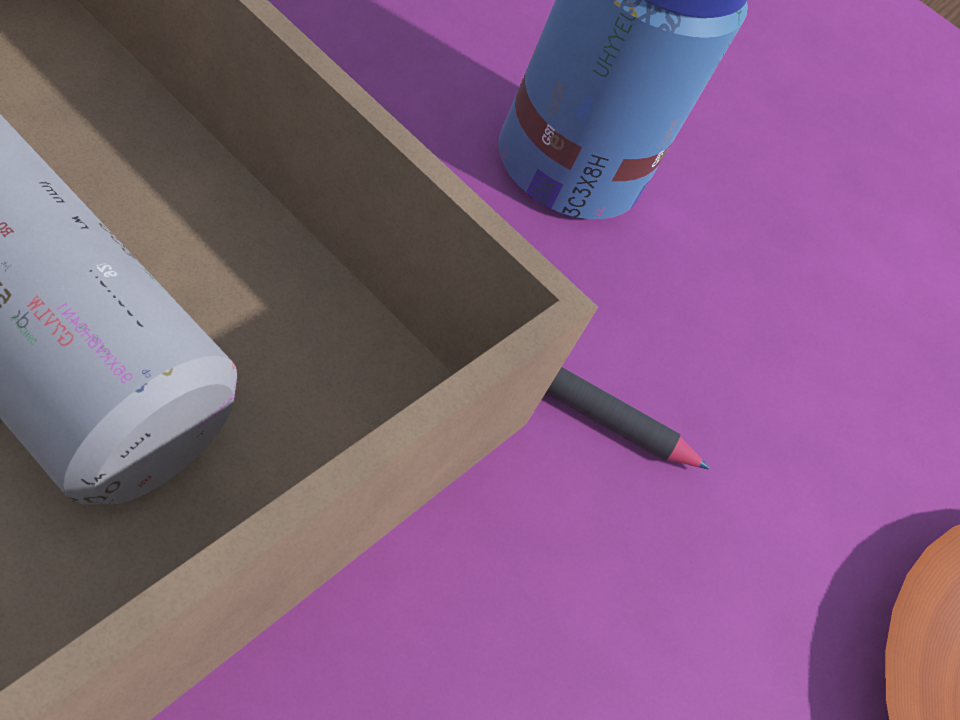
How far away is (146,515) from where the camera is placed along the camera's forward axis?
34.7 centimetres

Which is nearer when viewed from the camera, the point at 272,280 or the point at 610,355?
the point at 272,280

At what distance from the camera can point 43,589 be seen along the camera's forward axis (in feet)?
1.06

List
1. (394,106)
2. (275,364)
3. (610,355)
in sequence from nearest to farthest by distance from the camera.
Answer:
(275,364)
(610,355)
(394,106)

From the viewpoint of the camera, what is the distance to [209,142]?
0.45m

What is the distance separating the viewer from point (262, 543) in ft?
0.90

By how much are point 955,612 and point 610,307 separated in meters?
0.18

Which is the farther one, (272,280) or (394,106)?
(394,106)

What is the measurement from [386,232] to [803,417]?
0.20m

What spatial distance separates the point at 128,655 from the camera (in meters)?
0.25

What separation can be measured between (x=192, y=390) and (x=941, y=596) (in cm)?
28.9

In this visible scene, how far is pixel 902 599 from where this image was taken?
0.40m

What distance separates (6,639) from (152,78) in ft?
0.82

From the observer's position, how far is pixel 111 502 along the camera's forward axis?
0.33 metres

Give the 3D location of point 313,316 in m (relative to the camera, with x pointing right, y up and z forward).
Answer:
(-0.064, 0.017, 0.412)

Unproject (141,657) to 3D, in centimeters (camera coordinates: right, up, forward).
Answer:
(-8.3, -7.3, 26.2)

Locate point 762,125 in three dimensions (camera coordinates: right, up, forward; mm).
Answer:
(152, 126, 578)

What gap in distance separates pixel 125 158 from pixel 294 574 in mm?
204

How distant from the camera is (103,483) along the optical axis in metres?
0.32

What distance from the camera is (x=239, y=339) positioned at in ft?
1.30

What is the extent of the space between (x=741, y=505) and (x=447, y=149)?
20.7 centimetres

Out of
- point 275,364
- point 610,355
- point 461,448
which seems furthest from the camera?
point 610,355

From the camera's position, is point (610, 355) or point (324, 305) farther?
point (610, 355)
